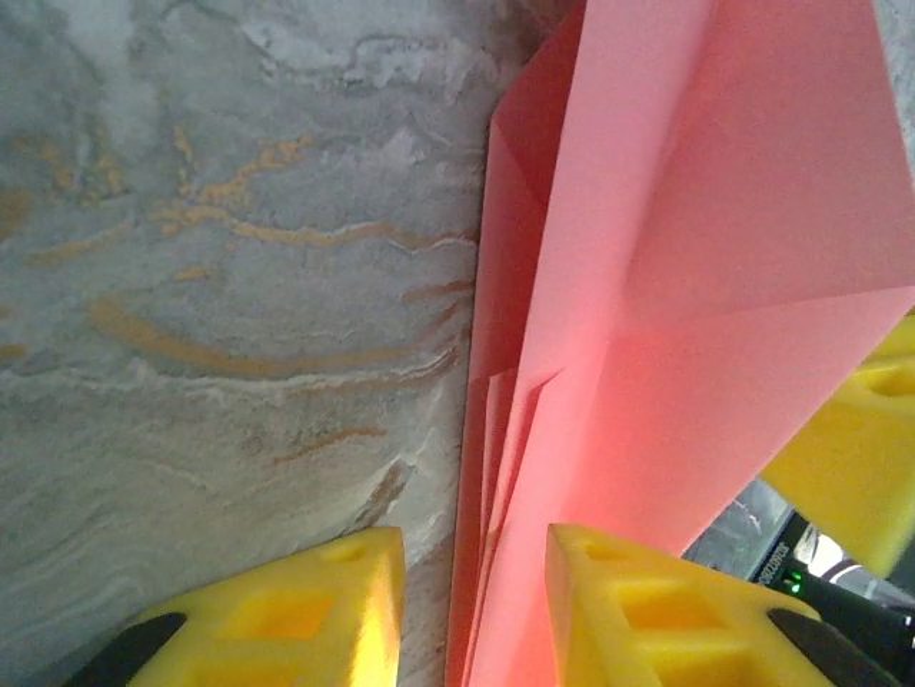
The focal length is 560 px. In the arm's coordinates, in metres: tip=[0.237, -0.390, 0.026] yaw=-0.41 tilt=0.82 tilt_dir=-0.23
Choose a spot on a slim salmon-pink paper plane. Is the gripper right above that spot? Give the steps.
Slim salmon-pink paper plane: pixel (696, 244)
Going straight down, the gripper lands at: (428, 527)
Offset right in the image ≈ 0.052 m
Offset up in the image ≈ 0.046 m
Image right, in the arm's axes = (cos(yaw), sin(yaw)) = (cos(-0.41), sin(-0.41)) = (0.917, -0.399)
Image up, in the arm's axes = (-sin(yaw), cos(yaw)) = (0.399, 0.917)
Move = offset right * image right + offset up * image up = 0.052 * (0.917, -0.399) + 0.046 * (0.399, 0.917) = (0.066, 0.021) m
Goal = tip + move = (0.237, -0.390) + (0.066, 0.021) = (0.303, -0.369) m
Distance to move = sqrt(0.066^2 + 0.021^2) = 0.069 m
Lined up (within 0.02 m)? 0.069 >= 0.02, so no
